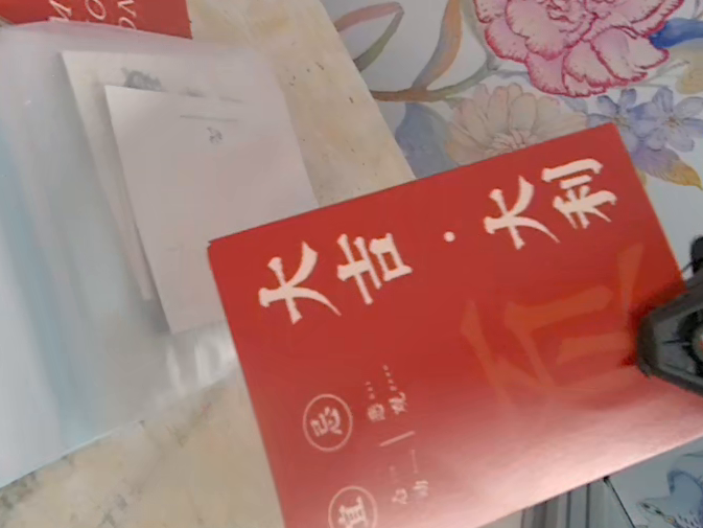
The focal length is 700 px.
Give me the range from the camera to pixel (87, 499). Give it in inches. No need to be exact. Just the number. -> 9
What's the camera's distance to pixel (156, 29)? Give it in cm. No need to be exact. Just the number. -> 36
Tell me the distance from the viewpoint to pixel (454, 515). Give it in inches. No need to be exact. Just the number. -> 9
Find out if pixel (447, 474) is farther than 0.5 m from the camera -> no
